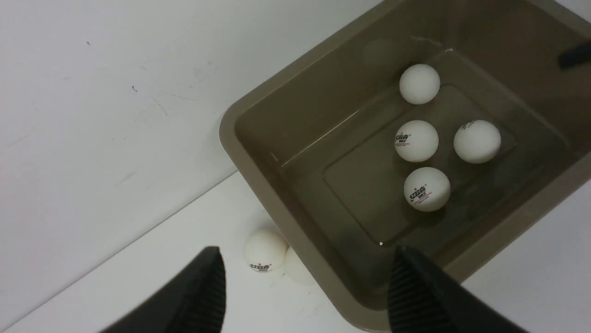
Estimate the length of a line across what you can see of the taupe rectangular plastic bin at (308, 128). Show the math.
True span: about 22.6 cm
Edges: (359, 17), (512, 239)
Span in the image = sqrt((512 - 359)^2 + (239 - 17)^2) = 270 px
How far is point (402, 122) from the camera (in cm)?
43.6
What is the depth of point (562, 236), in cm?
36.3
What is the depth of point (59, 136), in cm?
28.8
